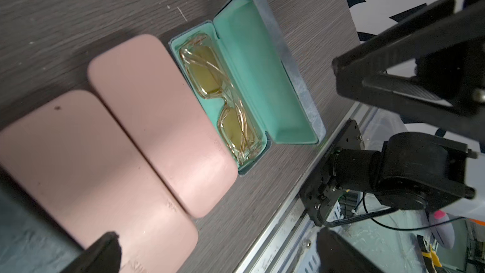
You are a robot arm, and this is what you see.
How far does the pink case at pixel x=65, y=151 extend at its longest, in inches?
6.3
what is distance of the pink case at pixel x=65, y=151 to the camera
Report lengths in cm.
14.5
